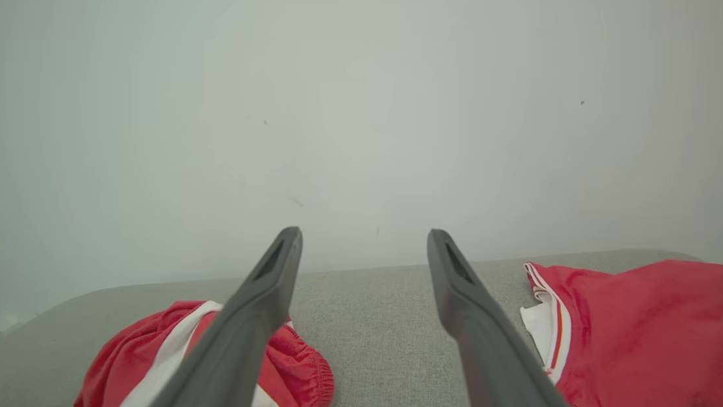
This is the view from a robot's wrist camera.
What distance is pixel (92, 281) from the camera at? I need it in cm.
=> around 82.2 centimeters
If you measured straight from pixel (92, 281) to pixel (169, 301) with a ruler, what would you get? I need it in cm.
=> around 52.9 centimeters
Pixel (164, 2) and pixel (686, 335): which of them is farther from the lens?
=> pixel (164, 2)
camera to pixel (316, 256) distance pls
I need it in cm.
=> around 69.5 centimeters
In terms of depth, which comes first from the camera: pixel (169, 301) or pixel (302, 375)?
=> pixel (302, 375)
How far into the scene is pixel (701, 140), counting from the camera? I need it in cm.
=> around 51.3 centimeters
How far is pixel (316, 256) from pixel (701, 140)? I need it in cm.
=> around 73.5 centimeters
